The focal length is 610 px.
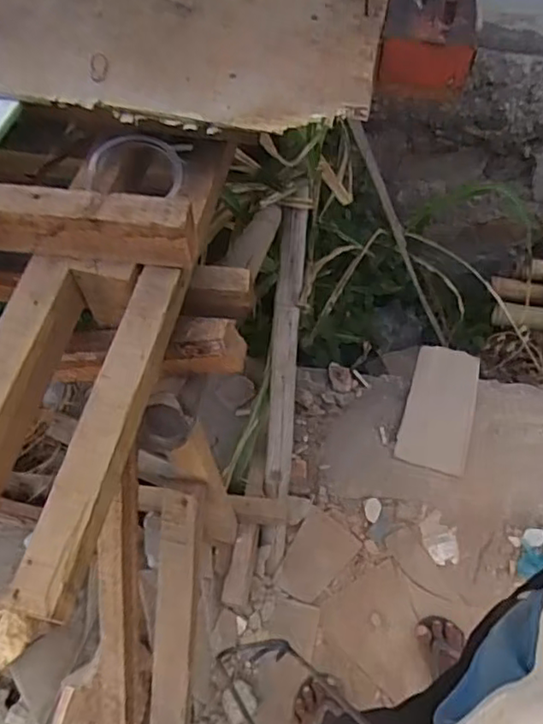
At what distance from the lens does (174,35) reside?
23.61 inches

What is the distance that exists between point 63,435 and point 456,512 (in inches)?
35.87

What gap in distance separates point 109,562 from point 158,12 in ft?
2.146

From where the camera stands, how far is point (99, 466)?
0.443m

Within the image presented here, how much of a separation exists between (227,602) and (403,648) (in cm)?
36.9

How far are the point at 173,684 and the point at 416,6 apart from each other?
105.7 cm

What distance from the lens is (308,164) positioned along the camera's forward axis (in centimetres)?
120.7

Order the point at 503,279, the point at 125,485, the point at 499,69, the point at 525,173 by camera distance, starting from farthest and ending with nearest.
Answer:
1. the point at 503,279
2. the point at 525,173
3. the point at 499,69
4. the point at 125,485

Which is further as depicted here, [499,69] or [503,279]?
[503,279]

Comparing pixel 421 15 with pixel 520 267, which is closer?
pixel 421 15

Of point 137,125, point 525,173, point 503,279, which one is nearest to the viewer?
point 137,125

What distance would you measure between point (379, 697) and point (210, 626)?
36.0cm

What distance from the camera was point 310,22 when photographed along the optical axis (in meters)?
0.608

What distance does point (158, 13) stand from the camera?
0.615m

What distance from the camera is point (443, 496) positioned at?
138.4cm

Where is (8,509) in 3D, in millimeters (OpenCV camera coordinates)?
(-523, 292, 1229)

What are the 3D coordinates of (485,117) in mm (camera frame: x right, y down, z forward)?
(546, -624, 1535)

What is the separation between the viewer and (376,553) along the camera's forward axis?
1.343m

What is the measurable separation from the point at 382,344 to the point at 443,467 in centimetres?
70.8

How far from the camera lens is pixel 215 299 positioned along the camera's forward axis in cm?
61.2

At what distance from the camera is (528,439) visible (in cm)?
142.7

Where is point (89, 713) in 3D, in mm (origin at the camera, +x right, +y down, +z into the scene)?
(-305, 589, 1038)

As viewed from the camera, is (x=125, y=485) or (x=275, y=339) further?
(x=275, y=339)
